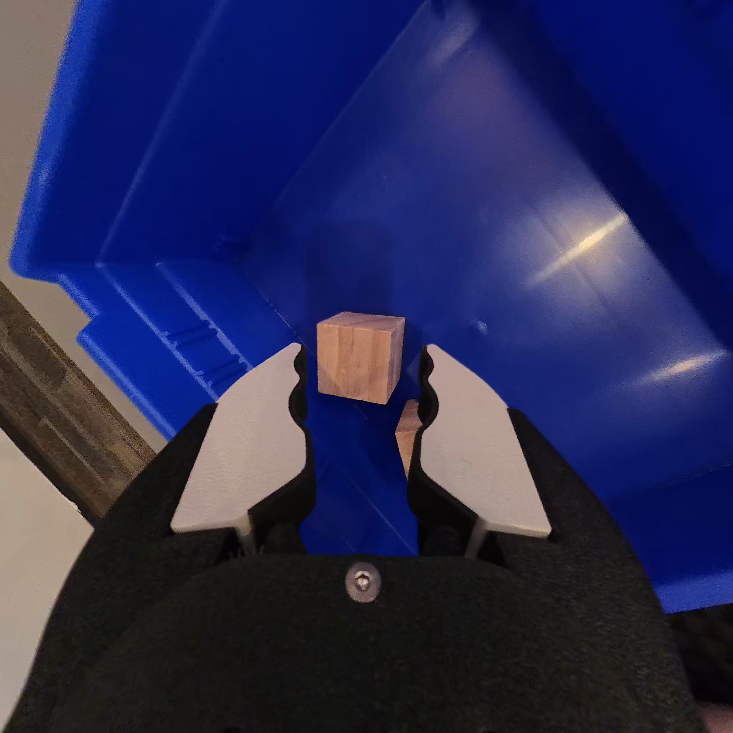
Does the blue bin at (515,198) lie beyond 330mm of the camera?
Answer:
No
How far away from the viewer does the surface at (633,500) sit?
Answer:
Its depth is about 173mm.
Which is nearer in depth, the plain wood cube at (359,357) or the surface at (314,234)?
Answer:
The plain wood cube at (359,357) is closest.
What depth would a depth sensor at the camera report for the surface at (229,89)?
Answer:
About 112mm from the camera.
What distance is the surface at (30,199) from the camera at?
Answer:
I'd say 102mm.
